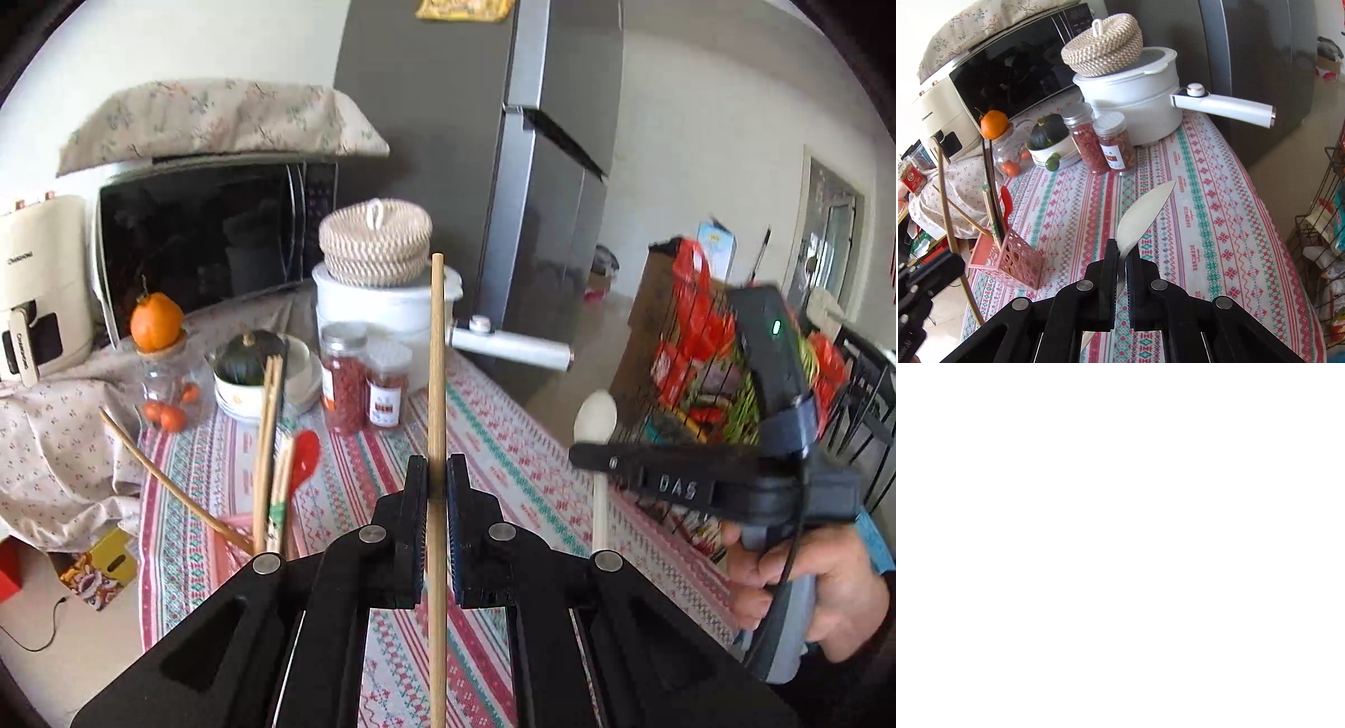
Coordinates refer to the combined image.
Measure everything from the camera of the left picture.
Query: In three-dimensional space, how far apart are the point at (660, 210) and the point at (536, 578)? Measure in meters. Return JSON.
Result: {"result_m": 2.945}
Query: Compute the depth difference, the point at (731, 395) minus the point at (536, 578). Measure in meters. Return JSON.
Result: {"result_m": 0.255}
Query: Depth reading at the point at (660, 210)? Measure in meters. Return JSON.
Result: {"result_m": 2.039}
Query: Which one is deeper in the image, the point at (308, 184) or the point at (328, 562)? Return JSON.
Result: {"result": "point at (308, 184)"}
